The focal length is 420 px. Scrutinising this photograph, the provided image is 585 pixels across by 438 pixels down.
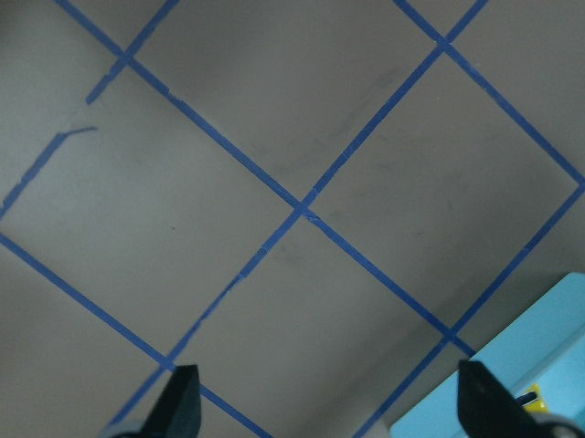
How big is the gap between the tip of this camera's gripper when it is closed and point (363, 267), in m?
0.34

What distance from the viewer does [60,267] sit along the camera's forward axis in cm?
47.2

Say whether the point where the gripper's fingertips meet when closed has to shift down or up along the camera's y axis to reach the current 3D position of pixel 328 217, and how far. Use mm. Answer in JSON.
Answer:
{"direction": "up", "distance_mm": 58}

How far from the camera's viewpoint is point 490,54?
1.539 ft

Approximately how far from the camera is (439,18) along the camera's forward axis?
462mm

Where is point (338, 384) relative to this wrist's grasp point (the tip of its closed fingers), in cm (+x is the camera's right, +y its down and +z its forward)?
(3.8, 14.3, 34.8)

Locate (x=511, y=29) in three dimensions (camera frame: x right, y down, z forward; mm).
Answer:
(237, -208, 467)

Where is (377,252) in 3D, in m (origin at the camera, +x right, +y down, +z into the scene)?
(0.093, 0.042, 0.490)

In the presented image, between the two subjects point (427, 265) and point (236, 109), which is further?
point (427, 265)

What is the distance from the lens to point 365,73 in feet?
1.52

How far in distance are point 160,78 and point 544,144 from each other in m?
0.44

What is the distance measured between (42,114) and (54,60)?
0.06 meters

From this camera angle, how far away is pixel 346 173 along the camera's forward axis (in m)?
0.48

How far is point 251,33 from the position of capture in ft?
1.48

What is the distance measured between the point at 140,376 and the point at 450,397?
0.37 m

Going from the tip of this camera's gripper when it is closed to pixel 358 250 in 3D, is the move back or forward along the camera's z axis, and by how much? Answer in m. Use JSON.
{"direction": "forward", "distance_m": 0.329}

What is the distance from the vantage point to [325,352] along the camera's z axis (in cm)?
50.2

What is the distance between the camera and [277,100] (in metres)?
0.46

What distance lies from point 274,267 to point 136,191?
17.6cm

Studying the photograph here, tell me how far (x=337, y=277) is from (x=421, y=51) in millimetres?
270

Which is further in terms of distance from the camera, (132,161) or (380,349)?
(380,349)

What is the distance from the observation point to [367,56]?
0.46 m

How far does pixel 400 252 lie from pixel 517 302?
15.8 centimetres

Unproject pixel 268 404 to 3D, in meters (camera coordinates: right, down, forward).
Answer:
(-0.036, 0.227, 0.506)

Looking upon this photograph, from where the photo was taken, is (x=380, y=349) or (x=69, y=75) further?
(x=380, y=349)
